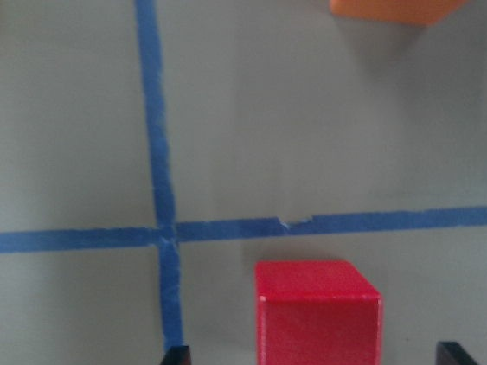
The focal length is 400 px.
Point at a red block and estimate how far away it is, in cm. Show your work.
Pixel: (320, 311)
Edges: (257, 337), (380, 334)
Span in the image = √((380 − 257)² + (337 − 334)²) = 123 px
Actual span ≈ 4.9 cm
Distance = focal length × actual span / span in the image = 400 × 4.9 / 123 = 15.9 cm
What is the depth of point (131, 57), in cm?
17.8
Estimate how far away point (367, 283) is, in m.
0.169
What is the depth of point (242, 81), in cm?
18.4
